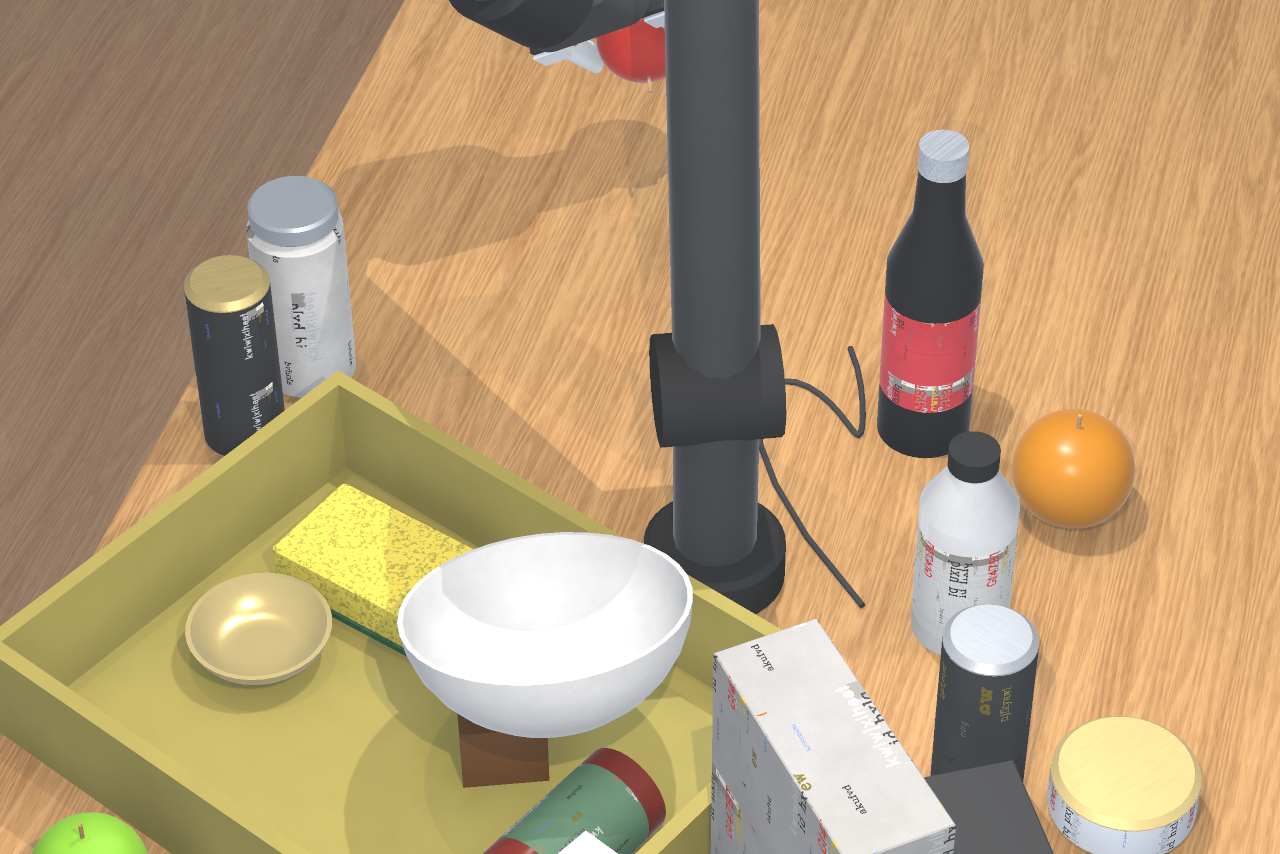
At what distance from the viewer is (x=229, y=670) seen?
1.90 m

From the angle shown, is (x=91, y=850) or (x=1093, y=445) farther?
(x=1093, y=445)

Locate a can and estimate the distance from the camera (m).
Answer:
(984, 689), 1.734 m

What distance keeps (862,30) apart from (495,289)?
0.40 m

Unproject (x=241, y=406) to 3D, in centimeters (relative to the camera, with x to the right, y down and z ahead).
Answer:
(-25.1, -1.3, 200.3)

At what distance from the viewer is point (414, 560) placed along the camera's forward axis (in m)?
1.92

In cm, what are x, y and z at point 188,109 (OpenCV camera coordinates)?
(-49.2, -34.6, 346.1)

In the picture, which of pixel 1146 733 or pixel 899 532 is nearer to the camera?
pixel 1146 733

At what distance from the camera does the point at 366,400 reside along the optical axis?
197.0cm

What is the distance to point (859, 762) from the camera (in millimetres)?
1569

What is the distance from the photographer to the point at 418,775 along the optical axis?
6.045 ft

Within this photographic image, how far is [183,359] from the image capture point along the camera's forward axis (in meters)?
3.17

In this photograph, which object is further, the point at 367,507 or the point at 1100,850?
the point at 367,507

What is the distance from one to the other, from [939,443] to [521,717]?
1.391 feet

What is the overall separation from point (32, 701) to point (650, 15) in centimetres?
60.2

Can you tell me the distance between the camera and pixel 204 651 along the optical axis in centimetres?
190.0

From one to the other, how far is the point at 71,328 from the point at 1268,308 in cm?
145.5

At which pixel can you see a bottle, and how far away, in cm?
(963, 537), 184.1 cm

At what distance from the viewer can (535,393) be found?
6.837ft
